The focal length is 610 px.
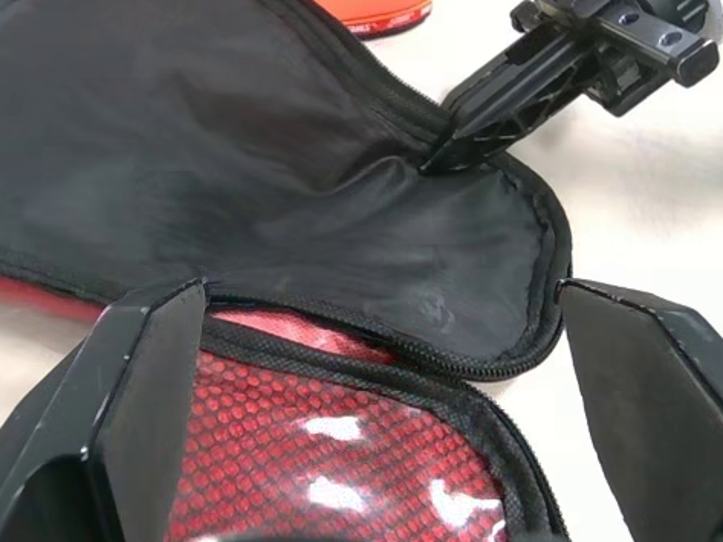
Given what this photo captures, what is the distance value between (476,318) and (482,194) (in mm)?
60

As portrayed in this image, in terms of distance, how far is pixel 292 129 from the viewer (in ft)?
0.752

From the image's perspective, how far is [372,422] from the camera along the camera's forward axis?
6.12 inches

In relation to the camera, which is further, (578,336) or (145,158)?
(145,158)

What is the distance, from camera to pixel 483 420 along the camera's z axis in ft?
0.519

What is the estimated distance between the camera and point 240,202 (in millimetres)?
212

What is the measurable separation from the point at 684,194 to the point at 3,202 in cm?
27.2

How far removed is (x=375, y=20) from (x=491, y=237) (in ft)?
0.525

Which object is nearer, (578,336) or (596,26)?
(578,336)

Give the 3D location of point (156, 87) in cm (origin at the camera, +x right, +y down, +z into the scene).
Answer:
(-7.7, -6.9, 22.1)

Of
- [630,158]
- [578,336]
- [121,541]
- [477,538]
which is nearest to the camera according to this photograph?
[121,541]

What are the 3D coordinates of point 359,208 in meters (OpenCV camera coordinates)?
(-0.001, -0.023, 0.224)

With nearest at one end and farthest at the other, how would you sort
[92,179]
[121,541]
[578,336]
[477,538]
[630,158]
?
1. [121,541]
2. [578,336]
3. [477,538]
4. [92,179]
5. [630,158]

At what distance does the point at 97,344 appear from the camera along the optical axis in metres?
0.071

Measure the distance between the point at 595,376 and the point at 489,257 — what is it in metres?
0.126

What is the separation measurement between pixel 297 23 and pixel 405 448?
171 millimetres

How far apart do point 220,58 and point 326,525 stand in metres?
0.176

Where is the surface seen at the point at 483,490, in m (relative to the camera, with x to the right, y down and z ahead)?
(0.030, 0.053, 0.149)

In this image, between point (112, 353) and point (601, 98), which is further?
point (601, 98)

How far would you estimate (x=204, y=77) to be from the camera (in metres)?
0.226

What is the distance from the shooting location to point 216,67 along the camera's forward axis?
8.98 inches

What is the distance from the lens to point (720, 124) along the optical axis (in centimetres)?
31.0

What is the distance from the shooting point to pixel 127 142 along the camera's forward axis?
0.686 ft
